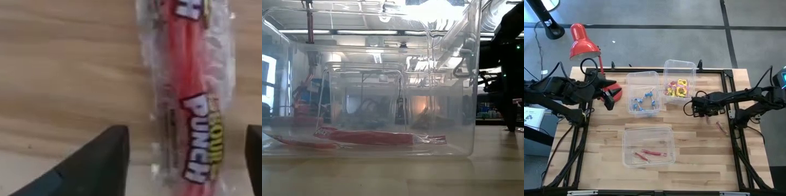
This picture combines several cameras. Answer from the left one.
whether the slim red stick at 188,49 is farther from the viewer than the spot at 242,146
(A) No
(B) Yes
A
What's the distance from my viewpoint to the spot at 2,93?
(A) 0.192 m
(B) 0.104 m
B
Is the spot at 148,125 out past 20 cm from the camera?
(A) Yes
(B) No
B
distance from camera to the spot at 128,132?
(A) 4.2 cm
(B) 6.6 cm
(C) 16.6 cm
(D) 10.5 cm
D
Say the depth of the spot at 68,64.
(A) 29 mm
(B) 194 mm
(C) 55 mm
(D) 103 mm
D
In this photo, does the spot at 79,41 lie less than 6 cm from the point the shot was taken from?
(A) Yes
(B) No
B
